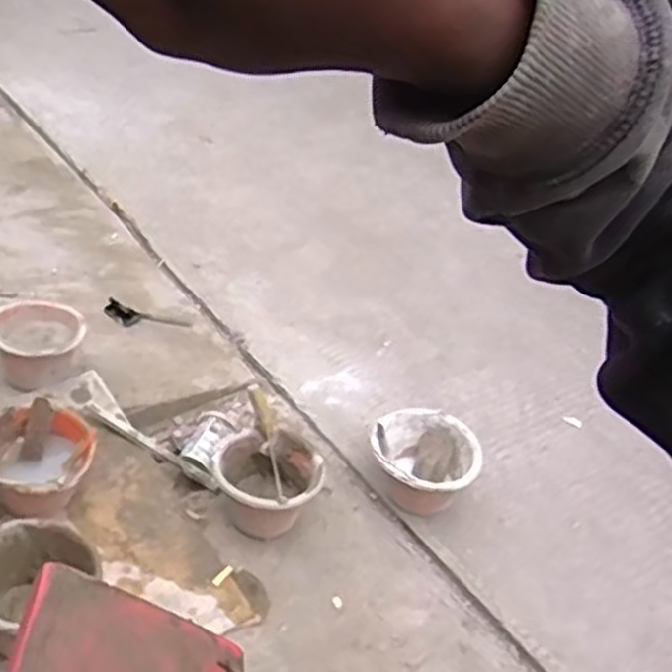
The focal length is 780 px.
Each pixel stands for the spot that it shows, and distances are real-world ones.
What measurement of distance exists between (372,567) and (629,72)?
1.512m

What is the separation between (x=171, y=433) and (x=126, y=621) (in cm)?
162.7

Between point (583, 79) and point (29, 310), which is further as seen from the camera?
point (29, 310)

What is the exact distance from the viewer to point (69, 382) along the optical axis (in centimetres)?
181.3

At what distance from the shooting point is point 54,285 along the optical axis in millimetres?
2194

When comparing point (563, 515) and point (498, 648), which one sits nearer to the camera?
point (498, 648)

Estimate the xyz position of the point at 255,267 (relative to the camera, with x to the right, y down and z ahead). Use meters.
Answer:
(-0.242, -0.206, 2.297)

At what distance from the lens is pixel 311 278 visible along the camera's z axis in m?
2.270

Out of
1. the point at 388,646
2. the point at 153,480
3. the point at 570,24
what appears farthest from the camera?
the point at 153,480

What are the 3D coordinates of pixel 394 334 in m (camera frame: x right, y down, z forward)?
(0.154, -0.007, 2.112)

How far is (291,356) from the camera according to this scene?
2.040m

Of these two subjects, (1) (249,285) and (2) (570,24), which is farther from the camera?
(1) (249,285)

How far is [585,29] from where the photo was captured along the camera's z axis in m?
0.230

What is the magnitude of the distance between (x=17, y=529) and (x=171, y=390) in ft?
2.039

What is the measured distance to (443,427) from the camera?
1.802 meters

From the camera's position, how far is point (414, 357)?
2.121 meters

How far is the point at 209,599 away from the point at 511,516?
696 mm

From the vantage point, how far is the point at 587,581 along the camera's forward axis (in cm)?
163.4

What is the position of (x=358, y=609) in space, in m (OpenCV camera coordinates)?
(0.040, 0.537, 1.578)

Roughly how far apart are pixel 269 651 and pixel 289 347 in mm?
806

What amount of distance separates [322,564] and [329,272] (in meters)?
0.889

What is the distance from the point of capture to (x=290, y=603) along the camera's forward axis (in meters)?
1.564

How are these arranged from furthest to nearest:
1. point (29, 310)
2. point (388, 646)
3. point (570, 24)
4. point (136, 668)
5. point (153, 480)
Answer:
point (29, 310) → point (153, 480) → point (388, 646) → point (136, 668) → point (570, 24)
